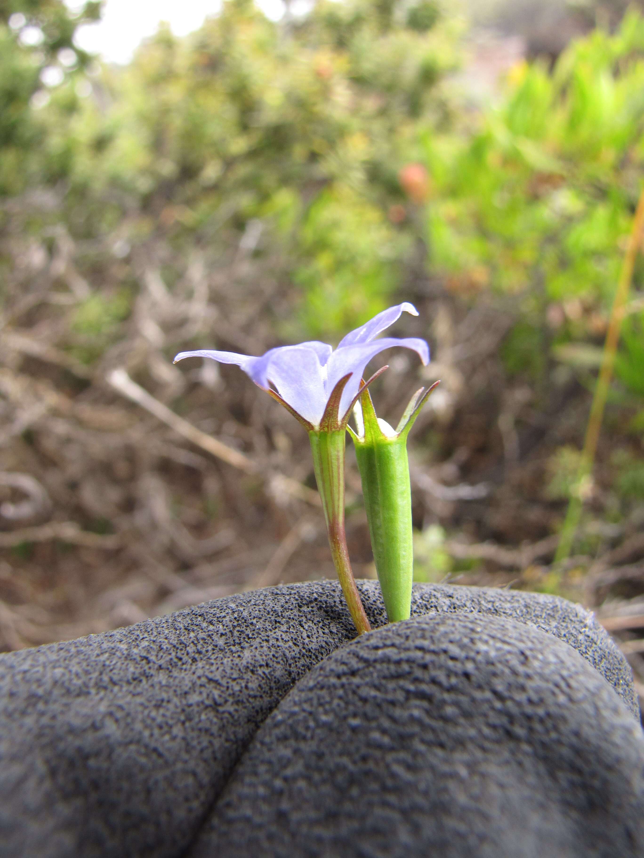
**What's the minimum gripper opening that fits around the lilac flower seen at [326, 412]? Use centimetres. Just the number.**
1.7

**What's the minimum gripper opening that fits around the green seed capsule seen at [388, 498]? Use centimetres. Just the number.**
0.3

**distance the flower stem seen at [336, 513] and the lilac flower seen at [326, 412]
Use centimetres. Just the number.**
0.8

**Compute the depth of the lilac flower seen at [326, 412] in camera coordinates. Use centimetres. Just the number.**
5.2

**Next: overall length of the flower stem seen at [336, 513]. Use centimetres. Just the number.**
1.5

